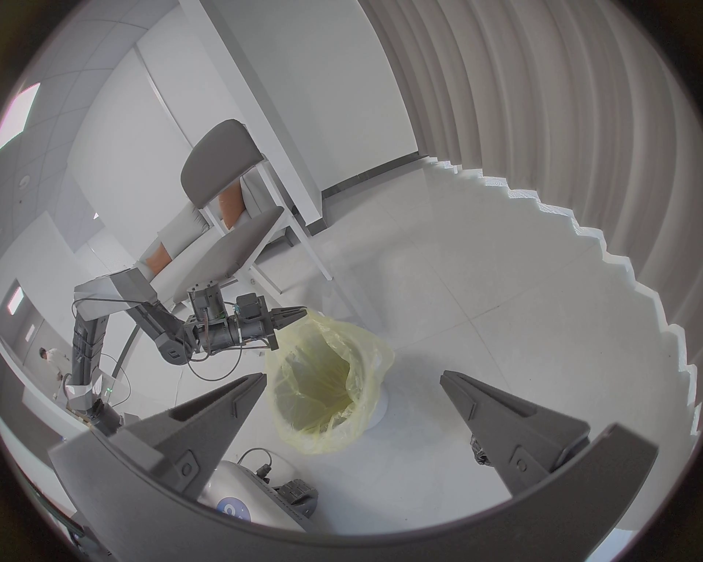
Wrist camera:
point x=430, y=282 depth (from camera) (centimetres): 69.0
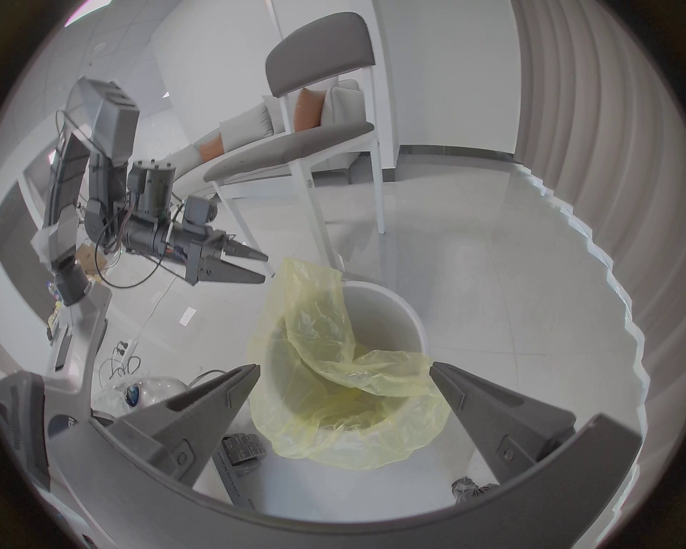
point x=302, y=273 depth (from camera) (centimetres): 28.9
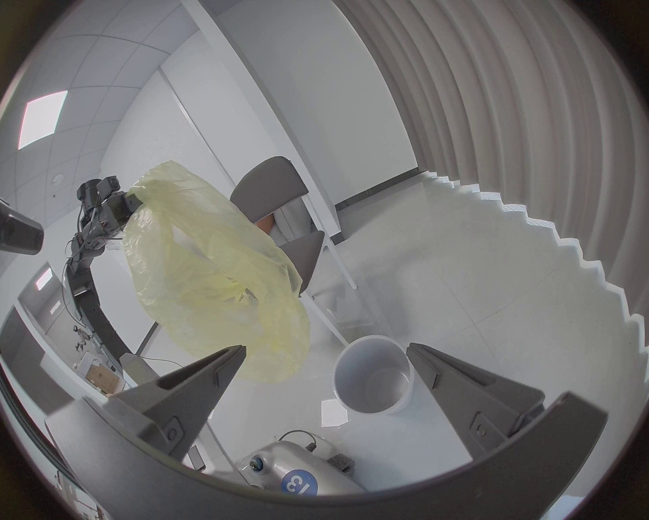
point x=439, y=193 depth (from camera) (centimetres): 133.4
